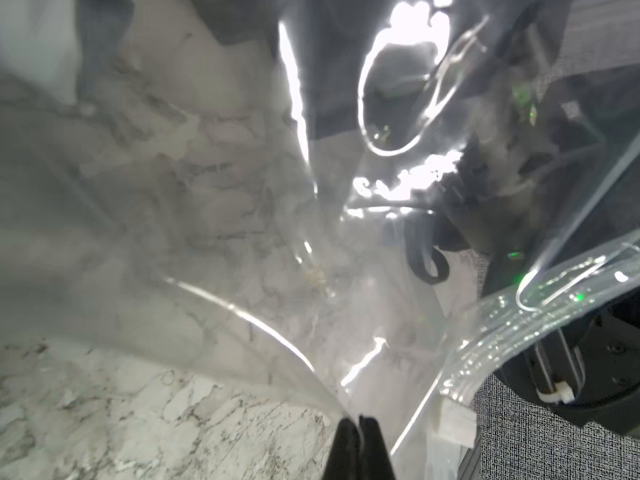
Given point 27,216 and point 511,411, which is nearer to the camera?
point 27,216

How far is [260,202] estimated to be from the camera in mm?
168

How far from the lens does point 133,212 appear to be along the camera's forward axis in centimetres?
12.2

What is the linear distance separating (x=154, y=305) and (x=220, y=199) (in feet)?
0.15

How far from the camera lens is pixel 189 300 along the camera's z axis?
0.14 m

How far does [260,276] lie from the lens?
0.566 feet

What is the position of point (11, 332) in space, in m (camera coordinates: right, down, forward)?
(-0.077, 0.022, 0.099)

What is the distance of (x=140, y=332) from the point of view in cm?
12.6

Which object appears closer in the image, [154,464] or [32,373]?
[32,373]

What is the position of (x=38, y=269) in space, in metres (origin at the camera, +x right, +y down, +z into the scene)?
(-0.073, 0.007, 0.102)

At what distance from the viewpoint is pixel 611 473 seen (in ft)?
1.81

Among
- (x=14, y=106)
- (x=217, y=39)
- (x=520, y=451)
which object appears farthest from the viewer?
(x=520, y=451)

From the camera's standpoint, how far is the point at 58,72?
102mm

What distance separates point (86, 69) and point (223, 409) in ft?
0.41

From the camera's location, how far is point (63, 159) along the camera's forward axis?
4.11 inches

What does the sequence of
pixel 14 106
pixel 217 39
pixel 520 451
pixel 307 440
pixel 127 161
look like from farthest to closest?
pixel 520 451 > pixel 307 440 > pixel 217 39 > pixel 127 161 > pixel 14 106

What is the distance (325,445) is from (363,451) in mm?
160

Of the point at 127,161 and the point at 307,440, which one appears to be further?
the point at 307,440

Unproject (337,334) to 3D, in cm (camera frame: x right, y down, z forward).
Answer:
(1.3, 5.6, 23.1)

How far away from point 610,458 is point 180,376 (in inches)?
28.59

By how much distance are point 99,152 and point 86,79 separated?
19mm

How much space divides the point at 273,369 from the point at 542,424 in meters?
0.64

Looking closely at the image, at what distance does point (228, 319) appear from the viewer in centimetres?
15.8
